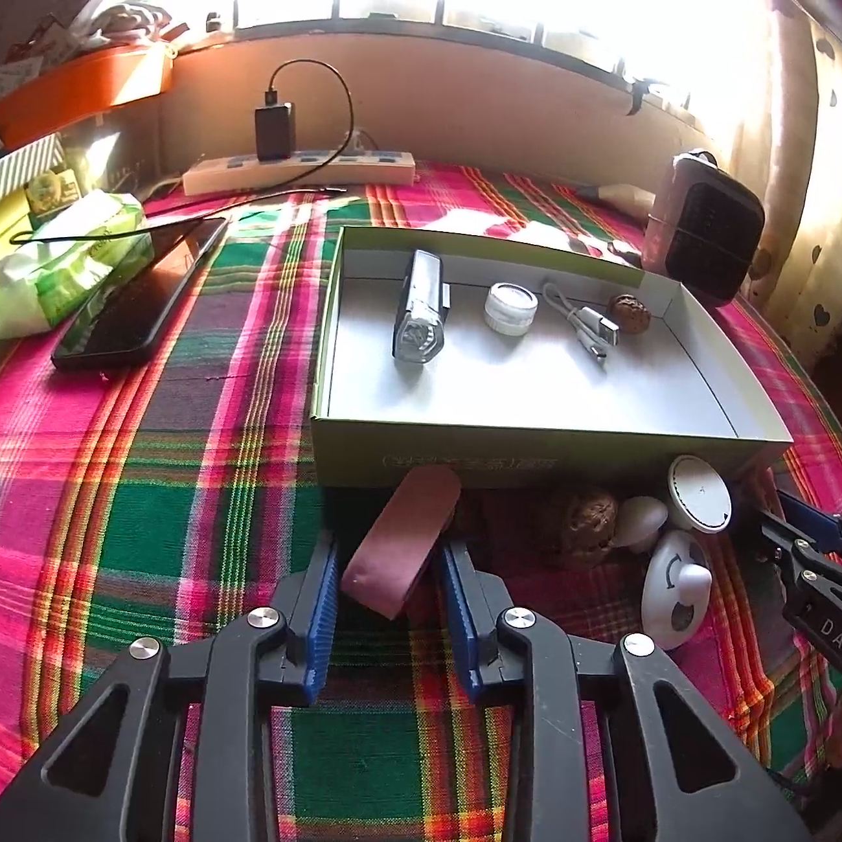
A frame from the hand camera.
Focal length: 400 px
What sign is the walnut's horizontal offset from centre if leftward counts as positive, negative or positive? Format: JSON

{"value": "negative"}

Should a rope on the open box at (552, 462) be pulled rightwards to centre it in the frame? Format: JSON

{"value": "no"}

Does the walnut come before or after the image centre in a right-to-left scan? Format: JSON

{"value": "before"}

